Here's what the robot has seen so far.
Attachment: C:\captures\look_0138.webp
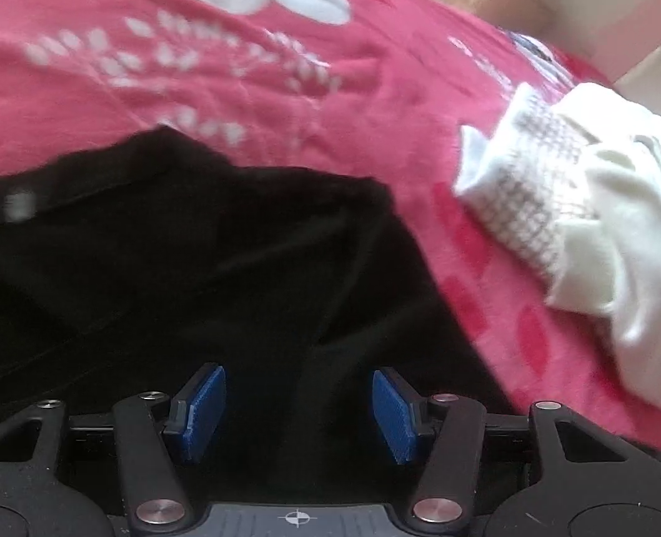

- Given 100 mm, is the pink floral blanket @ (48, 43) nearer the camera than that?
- nope
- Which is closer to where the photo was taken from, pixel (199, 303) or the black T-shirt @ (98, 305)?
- The black T-shirt @ (98, 305) is nearer.
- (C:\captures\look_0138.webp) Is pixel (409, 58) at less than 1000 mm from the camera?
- yep
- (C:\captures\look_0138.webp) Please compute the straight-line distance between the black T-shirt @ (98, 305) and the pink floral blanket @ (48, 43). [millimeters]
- Approximately 156 mm.
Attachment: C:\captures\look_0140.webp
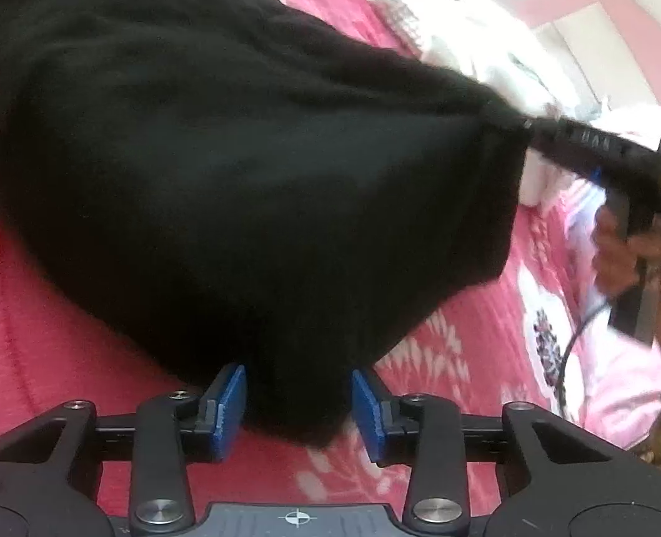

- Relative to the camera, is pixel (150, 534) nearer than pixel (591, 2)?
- yep
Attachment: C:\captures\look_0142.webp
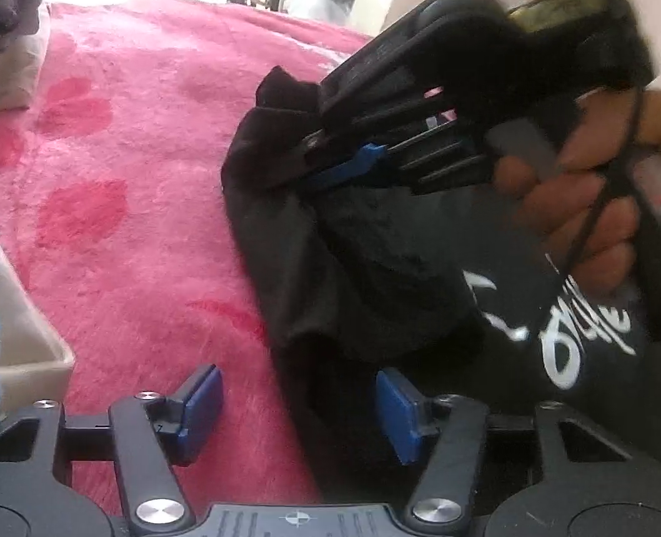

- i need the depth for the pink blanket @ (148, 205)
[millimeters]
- It's about 213 mm away.
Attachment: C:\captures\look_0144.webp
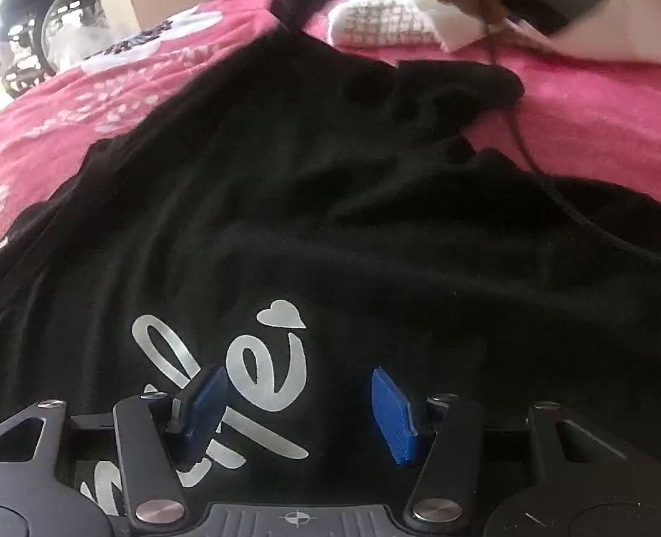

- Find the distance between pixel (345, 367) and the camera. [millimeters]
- 168 mm or so.
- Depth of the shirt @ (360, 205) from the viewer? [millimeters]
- Somewhere near 220 mm.
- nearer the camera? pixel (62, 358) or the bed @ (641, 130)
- That would be pixel (62, 358).
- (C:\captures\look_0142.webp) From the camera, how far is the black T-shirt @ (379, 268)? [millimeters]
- Depth: 226 mm.
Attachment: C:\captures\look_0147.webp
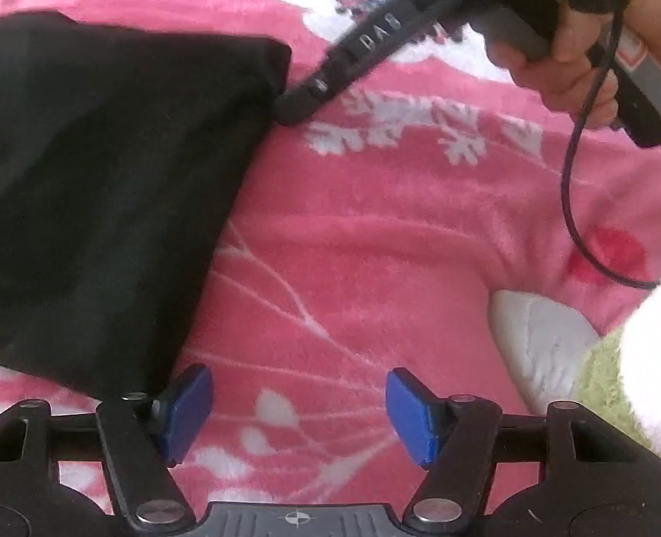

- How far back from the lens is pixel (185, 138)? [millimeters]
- The depth is 216 mm.
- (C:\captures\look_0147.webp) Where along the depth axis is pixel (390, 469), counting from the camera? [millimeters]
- Somewhere near 164 mm.
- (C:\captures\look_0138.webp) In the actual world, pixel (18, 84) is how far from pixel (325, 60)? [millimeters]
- They're about 225 mm apart.
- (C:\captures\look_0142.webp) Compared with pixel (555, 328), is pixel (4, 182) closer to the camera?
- yep
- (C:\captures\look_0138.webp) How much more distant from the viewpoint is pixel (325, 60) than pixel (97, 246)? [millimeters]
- 163 mm farther.
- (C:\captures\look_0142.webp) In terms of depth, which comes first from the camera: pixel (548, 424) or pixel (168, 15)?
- Going with pixel (548, 424).
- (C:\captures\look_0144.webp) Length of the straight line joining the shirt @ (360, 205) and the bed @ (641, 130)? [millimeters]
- 221 mm
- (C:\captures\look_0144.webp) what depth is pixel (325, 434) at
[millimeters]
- Roughly 151 mm.
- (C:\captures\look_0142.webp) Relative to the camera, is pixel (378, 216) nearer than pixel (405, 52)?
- nope
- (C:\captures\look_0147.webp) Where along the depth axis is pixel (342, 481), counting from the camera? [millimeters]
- That's 158 mm.
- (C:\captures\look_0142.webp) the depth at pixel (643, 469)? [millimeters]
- It's roughly 66 mm from the lens.
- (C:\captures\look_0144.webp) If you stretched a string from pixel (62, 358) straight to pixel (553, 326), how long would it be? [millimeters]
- It comes to 211 mm.
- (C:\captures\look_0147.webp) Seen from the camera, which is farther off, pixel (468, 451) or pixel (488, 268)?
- Pixel (488, 268).
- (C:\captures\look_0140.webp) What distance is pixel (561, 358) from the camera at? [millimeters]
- 605 mm.
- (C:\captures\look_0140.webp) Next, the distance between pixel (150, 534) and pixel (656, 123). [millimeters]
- That's roughly 1165 mm.
